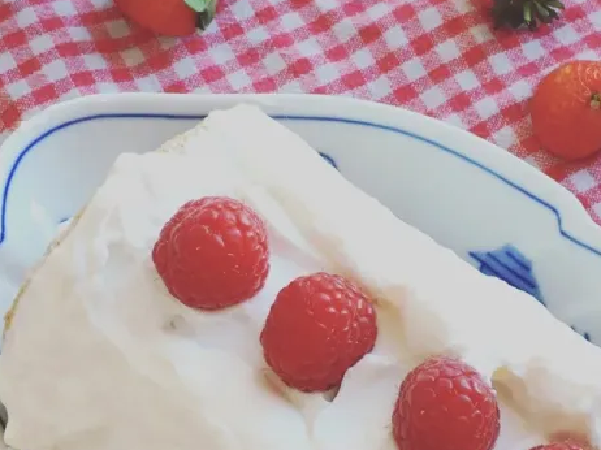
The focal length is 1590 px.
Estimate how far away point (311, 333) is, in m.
0.324
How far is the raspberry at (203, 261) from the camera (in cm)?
33.1
